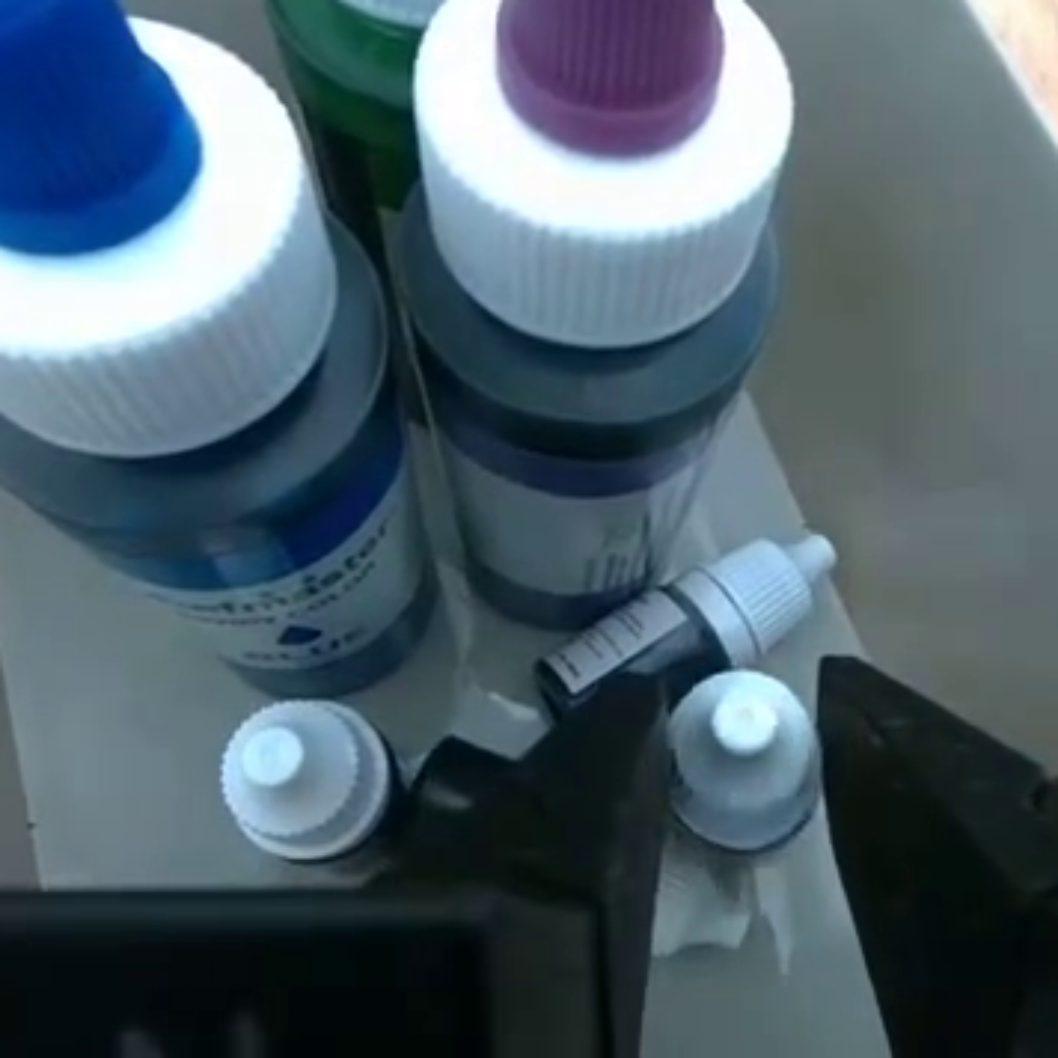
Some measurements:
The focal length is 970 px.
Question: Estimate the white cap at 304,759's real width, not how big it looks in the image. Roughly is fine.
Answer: 18 mm

